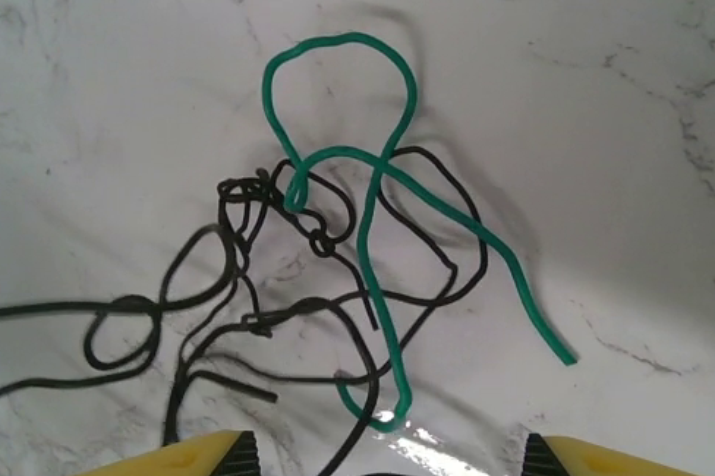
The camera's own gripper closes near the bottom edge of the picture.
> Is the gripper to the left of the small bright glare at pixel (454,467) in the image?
Yep
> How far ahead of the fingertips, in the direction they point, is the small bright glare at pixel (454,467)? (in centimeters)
4.6 cm more.
